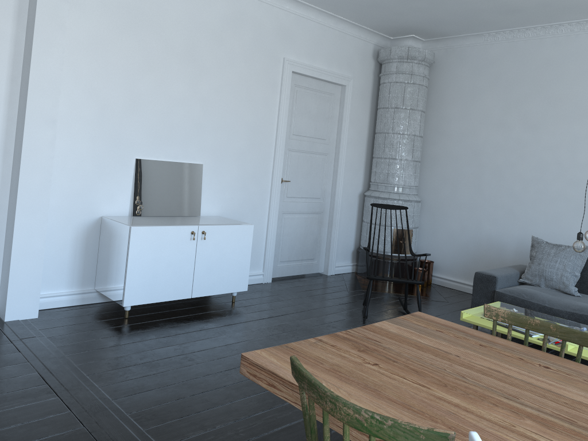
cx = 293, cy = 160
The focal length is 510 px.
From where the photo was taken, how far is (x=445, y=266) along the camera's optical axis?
6.26 metres

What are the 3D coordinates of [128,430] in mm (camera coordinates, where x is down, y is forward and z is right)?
(1270, 2377, -779)

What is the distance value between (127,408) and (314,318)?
2100 mm

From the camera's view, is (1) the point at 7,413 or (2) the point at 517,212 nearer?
(1) the point at 7,413

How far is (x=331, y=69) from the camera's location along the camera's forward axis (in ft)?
19.9

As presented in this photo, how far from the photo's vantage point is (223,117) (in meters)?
5.04

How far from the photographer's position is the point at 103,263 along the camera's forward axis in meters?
4.16

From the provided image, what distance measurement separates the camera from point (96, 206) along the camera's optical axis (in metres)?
4.22

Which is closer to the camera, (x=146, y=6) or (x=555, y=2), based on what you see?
(x=146, y=6)

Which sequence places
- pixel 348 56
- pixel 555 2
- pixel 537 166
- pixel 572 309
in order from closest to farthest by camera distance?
pixel 572 309 < pixel 555 2 < pixel 537 166 < pixel 348 56

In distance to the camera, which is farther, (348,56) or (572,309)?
(348,56)

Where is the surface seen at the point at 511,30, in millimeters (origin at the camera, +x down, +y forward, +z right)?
(-1485, 5773, 2481)

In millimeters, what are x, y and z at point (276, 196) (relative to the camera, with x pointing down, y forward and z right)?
(394, 5553, -192)

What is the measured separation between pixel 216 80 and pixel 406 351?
12.1 feet

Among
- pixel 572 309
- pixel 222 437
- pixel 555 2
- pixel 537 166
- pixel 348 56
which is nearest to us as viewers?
pixel 222 437

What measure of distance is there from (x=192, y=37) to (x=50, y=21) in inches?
53.0

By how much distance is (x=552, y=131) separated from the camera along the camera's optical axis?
547cm

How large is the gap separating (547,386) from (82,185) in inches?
142

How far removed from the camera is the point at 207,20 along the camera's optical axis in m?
4.85

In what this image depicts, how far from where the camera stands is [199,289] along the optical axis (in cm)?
430

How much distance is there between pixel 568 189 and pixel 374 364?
4.55 m

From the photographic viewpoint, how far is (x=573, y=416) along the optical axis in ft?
4.56

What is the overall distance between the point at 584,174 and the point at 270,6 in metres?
3.71
